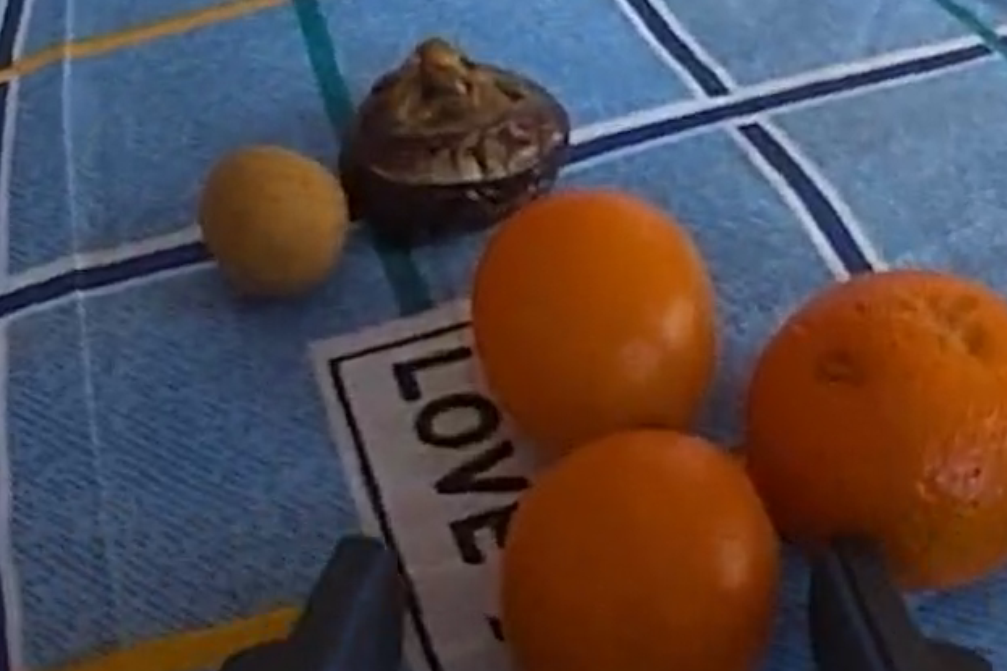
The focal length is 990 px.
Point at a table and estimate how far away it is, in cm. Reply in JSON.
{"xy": [956, 12], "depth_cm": 23.9}
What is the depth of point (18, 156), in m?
0.182
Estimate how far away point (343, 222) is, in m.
0.161
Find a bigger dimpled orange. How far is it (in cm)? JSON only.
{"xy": [905, 427], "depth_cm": 11.8}
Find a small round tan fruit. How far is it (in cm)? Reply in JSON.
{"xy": [270, 225], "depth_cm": 15.3}
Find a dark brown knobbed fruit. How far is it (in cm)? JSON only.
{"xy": [453, 159], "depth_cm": 16.5}
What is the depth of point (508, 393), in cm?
13.7
